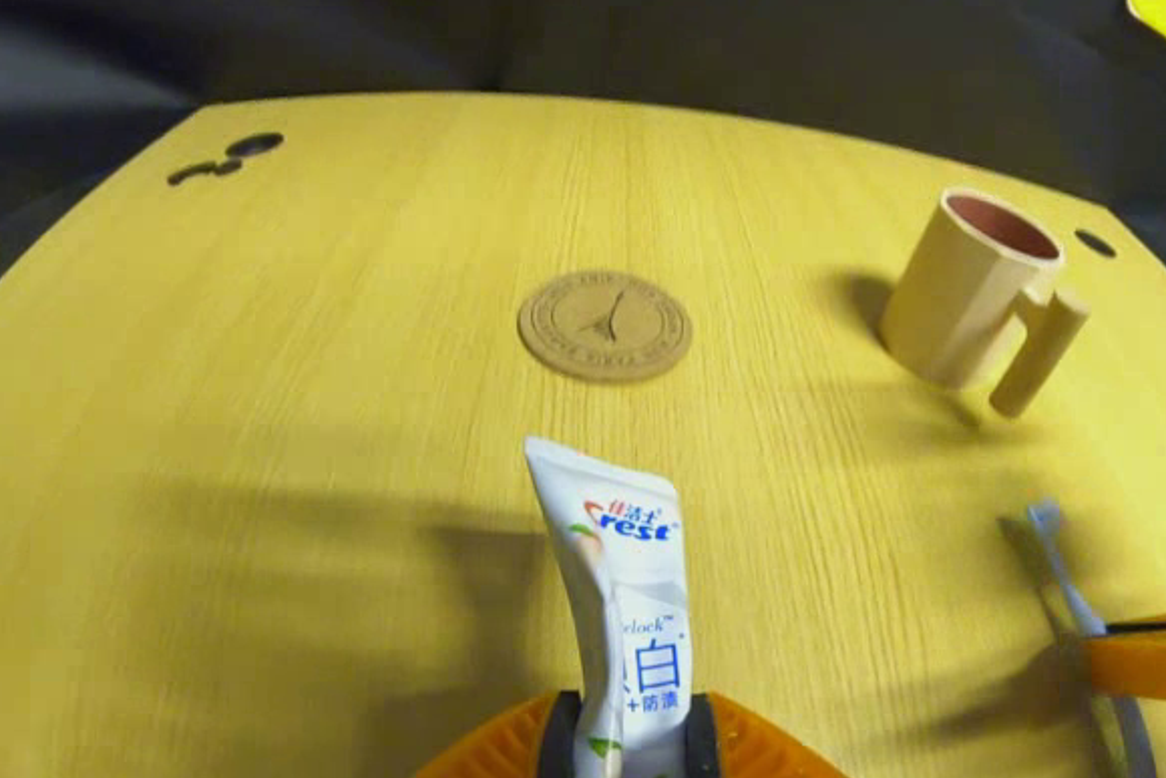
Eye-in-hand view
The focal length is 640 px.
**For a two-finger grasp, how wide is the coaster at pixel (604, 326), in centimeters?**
Just about 8.9 centimeters.

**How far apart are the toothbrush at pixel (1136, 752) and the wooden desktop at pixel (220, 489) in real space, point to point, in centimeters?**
The distance is about 41.7 centimeters.

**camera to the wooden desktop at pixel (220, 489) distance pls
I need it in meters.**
Maybe 0.227 meters.

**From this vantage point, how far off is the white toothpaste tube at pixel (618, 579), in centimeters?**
About 13.8 centimeters.

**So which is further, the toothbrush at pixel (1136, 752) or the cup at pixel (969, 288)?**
The cup is deeper.

